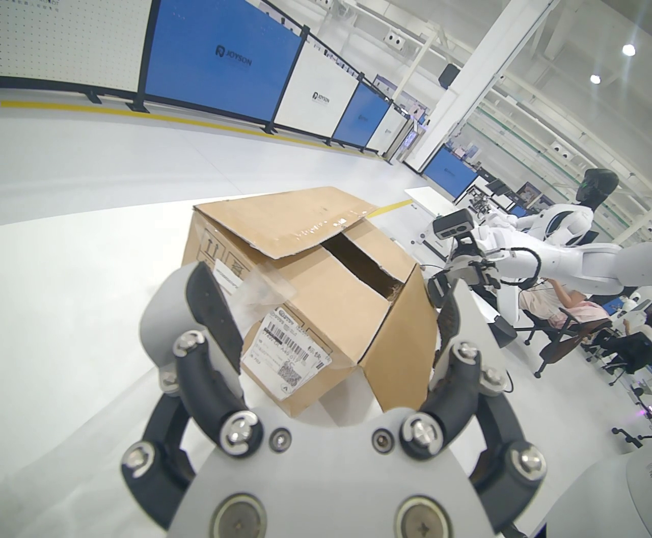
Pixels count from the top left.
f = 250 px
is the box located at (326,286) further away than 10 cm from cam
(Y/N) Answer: Y
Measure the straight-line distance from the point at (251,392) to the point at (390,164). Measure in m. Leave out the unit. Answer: 6.059
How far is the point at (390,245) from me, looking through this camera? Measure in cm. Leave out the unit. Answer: 44.5
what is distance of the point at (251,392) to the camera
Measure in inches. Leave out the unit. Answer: 12.1
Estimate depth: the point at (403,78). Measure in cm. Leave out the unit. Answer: 534.1
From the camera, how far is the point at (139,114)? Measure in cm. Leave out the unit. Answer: 182.8
